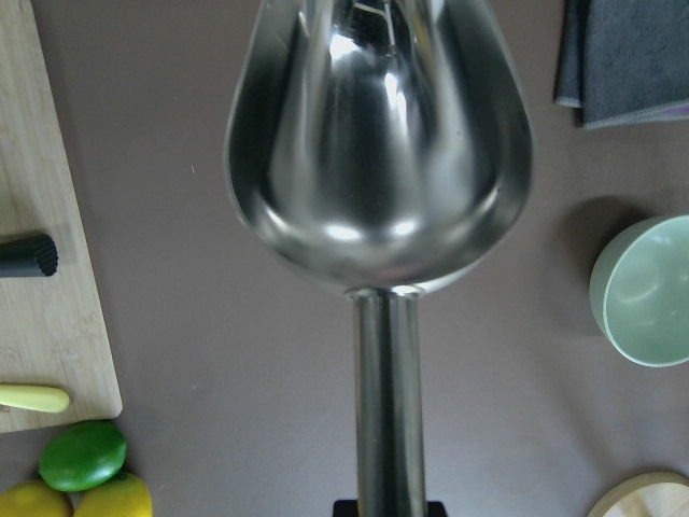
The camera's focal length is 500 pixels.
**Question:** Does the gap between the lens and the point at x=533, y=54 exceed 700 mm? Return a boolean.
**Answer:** False

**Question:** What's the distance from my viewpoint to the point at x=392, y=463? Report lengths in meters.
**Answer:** Approximately 0.099 m.

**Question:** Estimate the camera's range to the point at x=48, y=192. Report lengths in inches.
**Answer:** Approximately 14.6 in.

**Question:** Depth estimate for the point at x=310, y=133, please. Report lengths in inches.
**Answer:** Approximately 4.3 in.

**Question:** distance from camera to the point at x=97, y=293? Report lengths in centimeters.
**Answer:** Approximately 40.7 cm.

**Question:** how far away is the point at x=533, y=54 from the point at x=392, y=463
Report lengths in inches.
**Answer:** Approximately 15.6 in.

